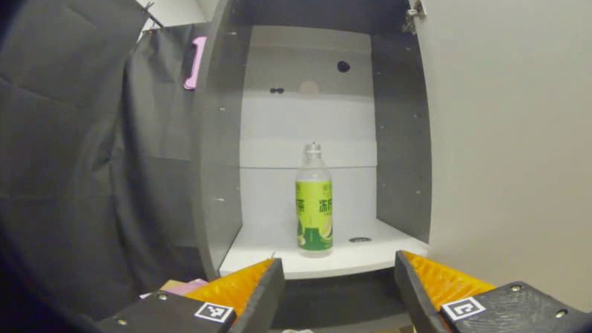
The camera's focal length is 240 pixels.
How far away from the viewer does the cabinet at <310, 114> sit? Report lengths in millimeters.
625 mm

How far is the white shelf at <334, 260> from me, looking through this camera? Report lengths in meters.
0.384 m

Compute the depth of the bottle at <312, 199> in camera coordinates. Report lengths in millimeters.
383 mm

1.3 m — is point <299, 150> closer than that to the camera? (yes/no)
Yes

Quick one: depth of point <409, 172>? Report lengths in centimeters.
45.8 cm

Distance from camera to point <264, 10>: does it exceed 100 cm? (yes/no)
No

